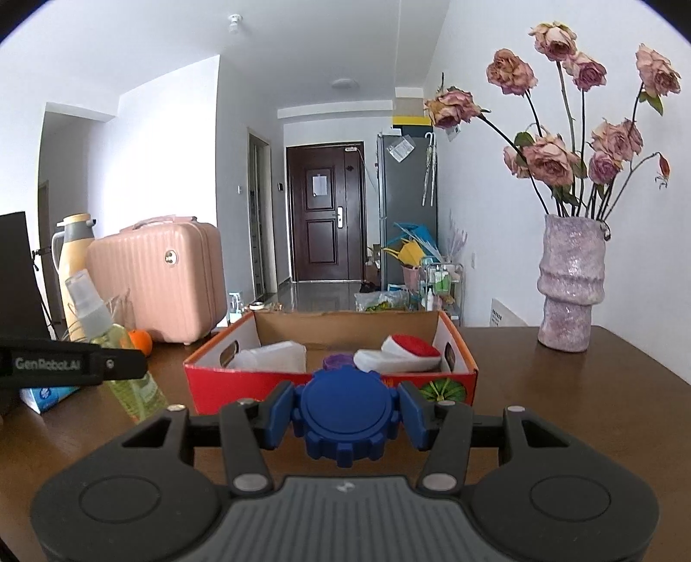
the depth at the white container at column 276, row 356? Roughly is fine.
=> 0.4 m
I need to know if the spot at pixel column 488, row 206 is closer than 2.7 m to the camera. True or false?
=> true
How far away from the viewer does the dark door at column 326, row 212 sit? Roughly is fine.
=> 4.7 m
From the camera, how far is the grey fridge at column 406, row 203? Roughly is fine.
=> 2.9 m
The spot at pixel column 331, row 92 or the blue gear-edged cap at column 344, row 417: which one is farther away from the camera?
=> the spot at pixel column 331, row 92
